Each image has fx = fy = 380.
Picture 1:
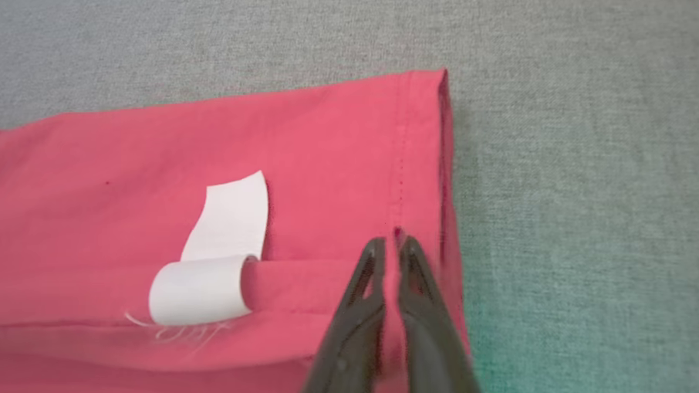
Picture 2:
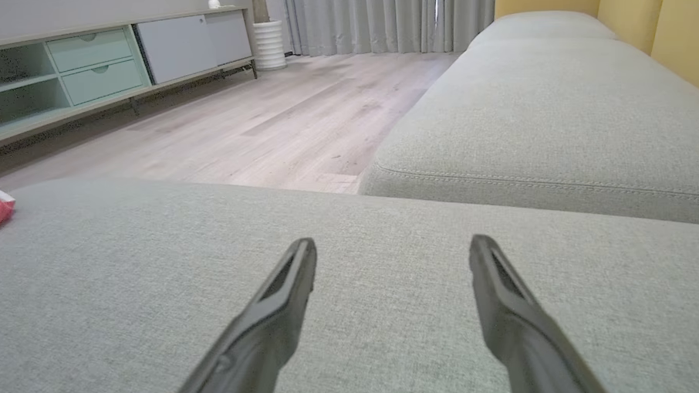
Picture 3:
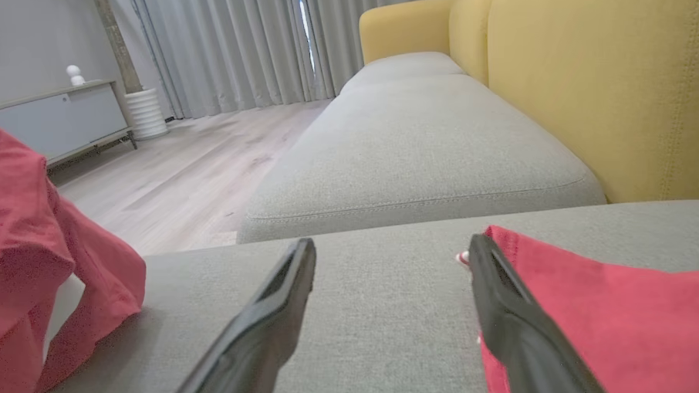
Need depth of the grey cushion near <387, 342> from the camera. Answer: About 22.6 cm.
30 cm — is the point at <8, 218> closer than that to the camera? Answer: Yep.
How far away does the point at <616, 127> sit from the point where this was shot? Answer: Around 50.6 cm.
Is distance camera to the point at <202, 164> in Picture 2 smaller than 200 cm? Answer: Yep.
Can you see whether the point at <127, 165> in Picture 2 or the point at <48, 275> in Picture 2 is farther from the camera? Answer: My answer is the point at <127, 165> in Picture 2.
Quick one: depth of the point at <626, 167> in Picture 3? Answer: Roughly 49.2 cm.
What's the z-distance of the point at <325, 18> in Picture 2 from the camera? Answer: The depth is 368.2 cm.
